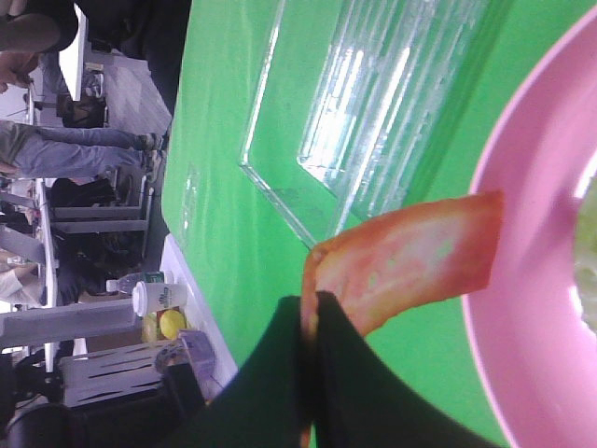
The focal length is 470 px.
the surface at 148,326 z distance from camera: 127.0 centimetres
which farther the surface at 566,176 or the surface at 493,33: The surface at 493,33
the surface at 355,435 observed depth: 6.3 centimetres
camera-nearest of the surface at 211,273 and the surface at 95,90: The surface at 211,273
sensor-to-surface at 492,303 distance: 19.1 centimetres
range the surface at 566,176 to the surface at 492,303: 5.8 centimetres
